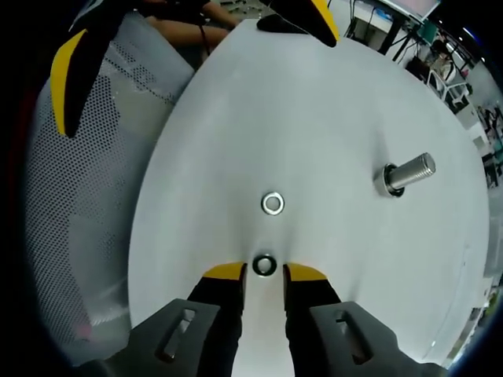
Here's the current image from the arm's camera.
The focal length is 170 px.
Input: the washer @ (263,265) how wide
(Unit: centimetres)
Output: 1.9 cm, roughly.
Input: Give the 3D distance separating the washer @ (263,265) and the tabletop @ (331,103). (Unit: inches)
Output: Close to 7.2 in.
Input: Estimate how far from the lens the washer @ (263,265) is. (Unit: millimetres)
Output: That's 122 mm.
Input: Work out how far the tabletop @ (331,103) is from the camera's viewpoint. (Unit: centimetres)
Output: 16.0 cm.
